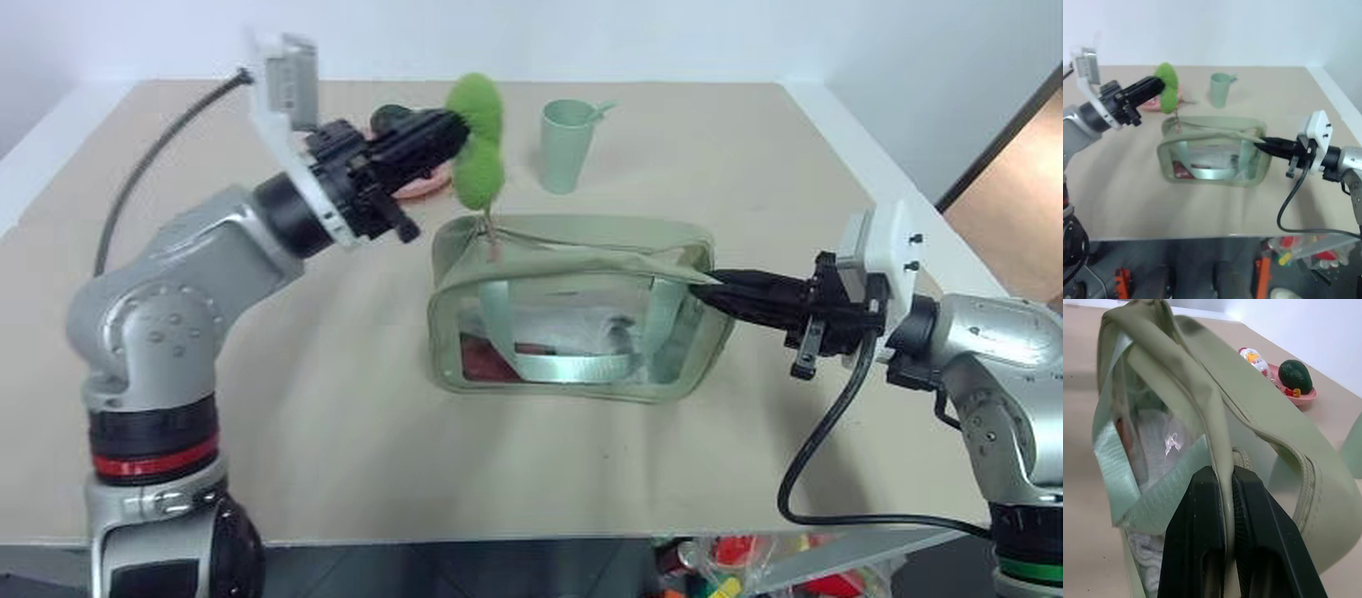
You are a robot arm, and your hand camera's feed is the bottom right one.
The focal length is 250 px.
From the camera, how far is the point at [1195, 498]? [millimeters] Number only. 72
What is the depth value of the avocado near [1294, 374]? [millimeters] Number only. 544
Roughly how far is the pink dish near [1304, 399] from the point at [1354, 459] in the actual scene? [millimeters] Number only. 168
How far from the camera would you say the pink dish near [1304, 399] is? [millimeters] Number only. 491
